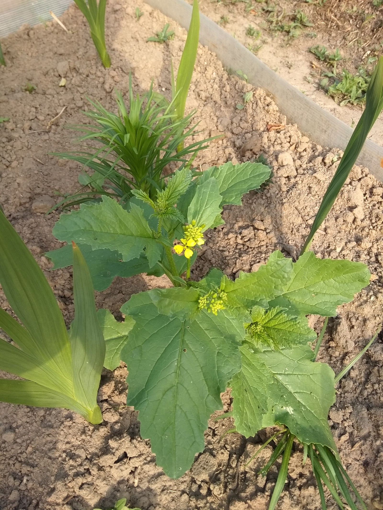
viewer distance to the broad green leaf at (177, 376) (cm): 47.9
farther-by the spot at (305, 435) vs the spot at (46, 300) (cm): 8.7
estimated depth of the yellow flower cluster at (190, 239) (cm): 46.1
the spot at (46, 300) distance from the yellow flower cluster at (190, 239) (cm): 14.3
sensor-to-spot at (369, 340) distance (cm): 64.2
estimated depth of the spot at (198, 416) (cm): 46.6
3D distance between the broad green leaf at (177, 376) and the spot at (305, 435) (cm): 16.4
